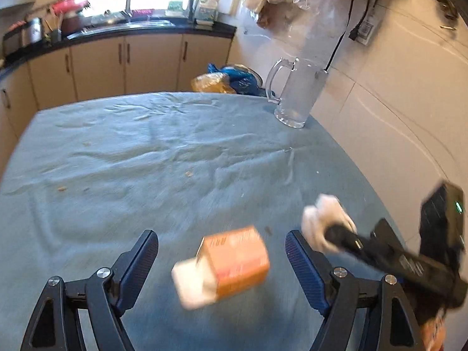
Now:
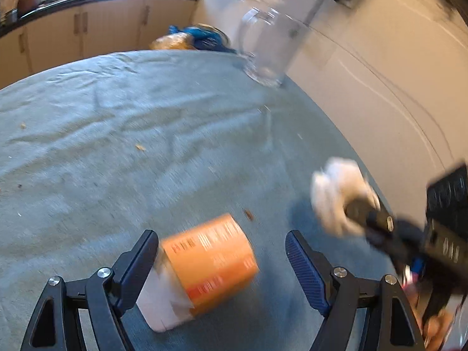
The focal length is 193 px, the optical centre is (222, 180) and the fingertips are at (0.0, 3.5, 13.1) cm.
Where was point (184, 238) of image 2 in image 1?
[218, 237]
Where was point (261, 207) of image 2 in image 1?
[278, 225]
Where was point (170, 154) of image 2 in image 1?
[211, 181]
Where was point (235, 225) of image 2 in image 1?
[256, 234]
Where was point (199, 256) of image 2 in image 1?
[227, 250]
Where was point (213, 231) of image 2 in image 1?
[239, 235]
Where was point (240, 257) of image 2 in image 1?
[257, 255]
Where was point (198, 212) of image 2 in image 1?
[230, 223]
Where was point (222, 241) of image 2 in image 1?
[245, 242]
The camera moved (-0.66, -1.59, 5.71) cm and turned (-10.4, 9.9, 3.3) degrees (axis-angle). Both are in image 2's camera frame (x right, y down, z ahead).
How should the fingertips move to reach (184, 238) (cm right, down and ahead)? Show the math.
In image 1: (218, 237)
Lens distortion: small
Corrected for the turn = (218, 237) rotated by (10.4, -9.9, -3.3) degrees = (187, 202)
Shift in y = 202 − 238 = -36 px
Pixels from centre = 202 − 180 = 22 px
Depth = (focal length × move down − pixels from centre × move ahead) / shift = (193 × (-1.59) − 22 × 5.71) / (-36) = (-306.87 − 125.62) / (-36) = -432.49 / (-36) = 12.0 cm
Right of the camera ≈ -2.4 cm
Down from the camera ≈ 3.8 cm
From the fingertips = (right, down, depth) − fingertips = (-2.4, 3.8, 12.0) − (0.0, 3.5, 13.1) = (-2.4, 0.3, -1.1) cm
Between the fingers? maybe
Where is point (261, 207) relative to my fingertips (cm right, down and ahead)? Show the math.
In image 1: (278, 225)
Lens distortion: too large to triangulate
Depth ≈ 18.2 cm
Right of the camera = (x − centre x) × depth / focal length = (261 − 222) × 18.2 / 193 = 3.7 cm
Down from the camera = (y − centre y) × depth / focal length = (207 − 180) × 18.2 / 193 = 2.5 cm
From the fingertips = (right, down, depth) − fingertips = (3.7, 2.5, 18.2) − (0.0, 3.5, 13.1) = (3.7, -1.0, 5.1) cm
Between the fingers? no
